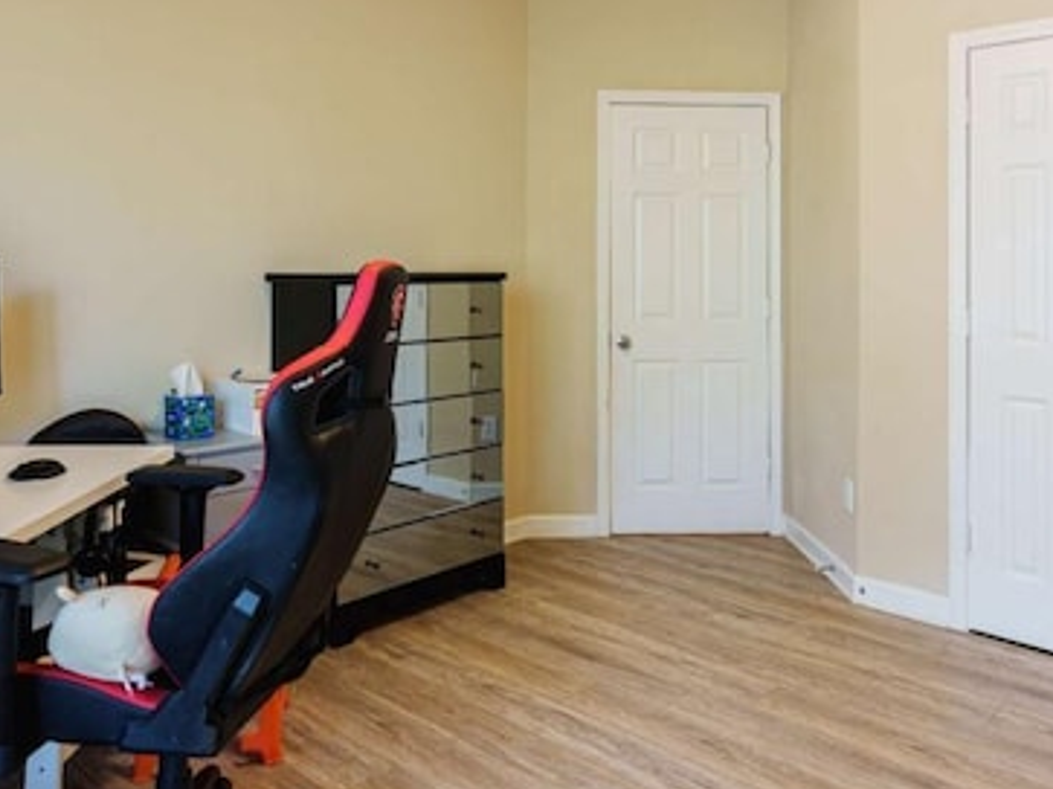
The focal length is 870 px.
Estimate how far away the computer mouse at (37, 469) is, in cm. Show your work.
Opposite edges: (8, 473), (66, 469)
Actual size ≈ 13.9 cm
Size in pixels = √((66 − 8)² + (473 − 469)²) = 58 px
Distance from the camera = focal length × actual size ÷ size in pixels = 870 × 13.9 ÷ 58 = 208.5 cm
